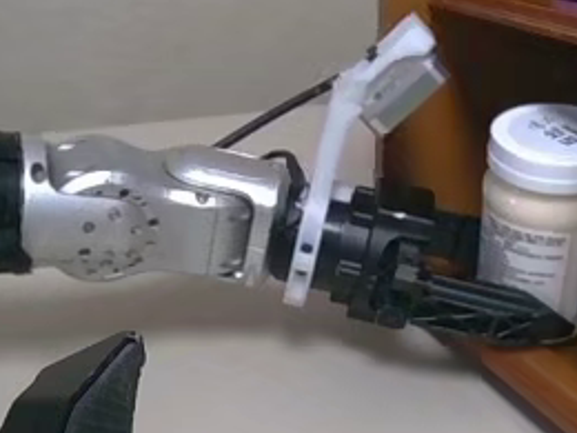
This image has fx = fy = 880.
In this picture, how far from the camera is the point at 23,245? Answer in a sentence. Looking through the camera, the point at 23,245 is about 35.7cm away.
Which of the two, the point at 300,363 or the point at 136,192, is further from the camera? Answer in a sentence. Comparing the point at 300,363 with the point at 136,192, the object at greater depth is the point at 300,363.
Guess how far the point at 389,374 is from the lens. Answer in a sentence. The distance between the lens and the point at 389,374 is 40.9cm.
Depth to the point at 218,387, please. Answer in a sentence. The depth of the point at 218,387 is 39.9cm.
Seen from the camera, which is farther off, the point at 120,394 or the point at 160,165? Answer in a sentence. Comparing the point at 160,165 and the point at 120,394, the more distant object is the point at 160,165.
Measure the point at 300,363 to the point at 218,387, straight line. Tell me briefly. Straight-line distance, the point at 300,363 to the point at 218,387: 4.3cm.
